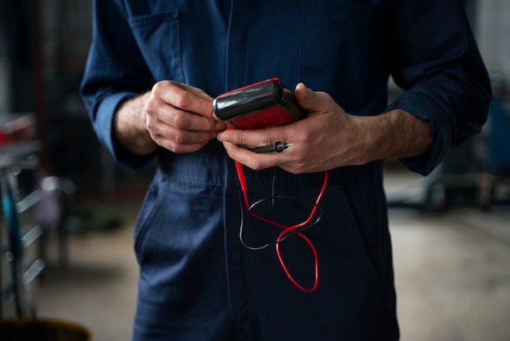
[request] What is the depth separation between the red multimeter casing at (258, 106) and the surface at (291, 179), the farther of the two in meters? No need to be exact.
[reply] ~0.2 m
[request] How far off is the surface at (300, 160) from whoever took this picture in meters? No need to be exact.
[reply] ~1.2 m
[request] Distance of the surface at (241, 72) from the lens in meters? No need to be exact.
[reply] ~1.3 m
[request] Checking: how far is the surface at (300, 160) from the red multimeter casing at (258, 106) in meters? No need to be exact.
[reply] ~0.1 m
